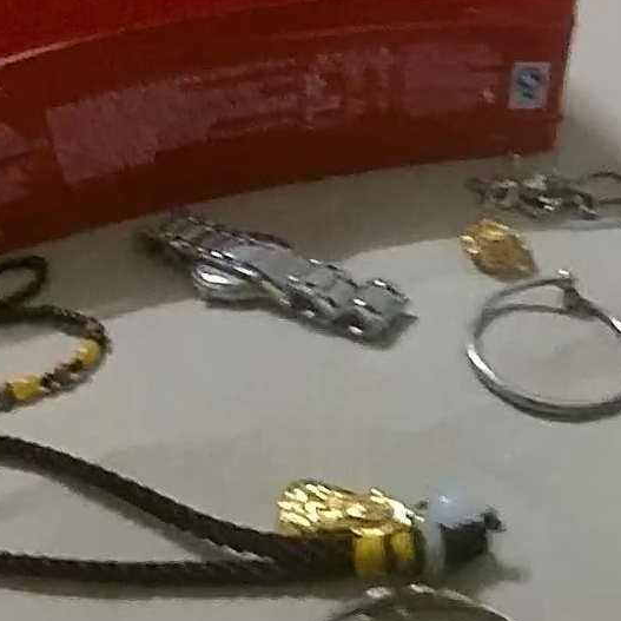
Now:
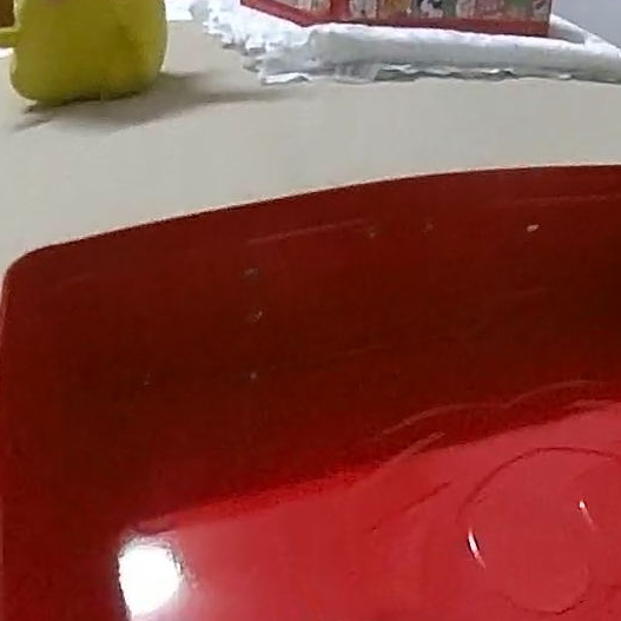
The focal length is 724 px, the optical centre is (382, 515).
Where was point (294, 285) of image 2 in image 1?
out of view
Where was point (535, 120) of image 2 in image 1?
out of view
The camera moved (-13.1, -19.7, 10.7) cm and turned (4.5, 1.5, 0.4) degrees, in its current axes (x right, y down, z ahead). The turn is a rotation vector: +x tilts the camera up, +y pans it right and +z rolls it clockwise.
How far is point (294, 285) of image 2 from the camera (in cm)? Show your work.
In image 1: out of view, so can't triangulate
Depth by eye: about 22.0 cm
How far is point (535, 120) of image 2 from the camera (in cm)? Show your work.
In image 1: out of view, so can't triangulate
Depth by eye: about 44.1 cm
